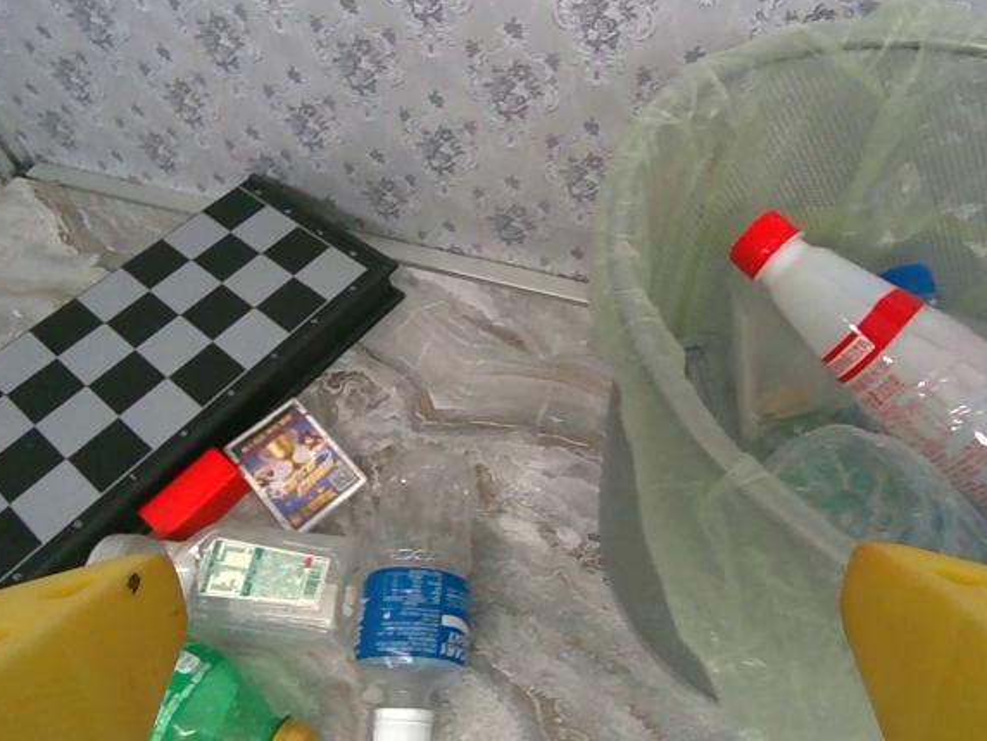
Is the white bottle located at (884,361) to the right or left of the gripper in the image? Right.
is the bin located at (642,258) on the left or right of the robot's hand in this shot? Right.
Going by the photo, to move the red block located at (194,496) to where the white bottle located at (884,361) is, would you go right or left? Right.
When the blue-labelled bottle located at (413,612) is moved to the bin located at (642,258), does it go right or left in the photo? Right.
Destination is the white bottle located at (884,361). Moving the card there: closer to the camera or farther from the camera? Closer.
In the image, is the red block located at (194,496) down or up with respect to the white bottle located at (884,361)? Down.
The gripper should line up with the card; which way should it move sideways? Left.
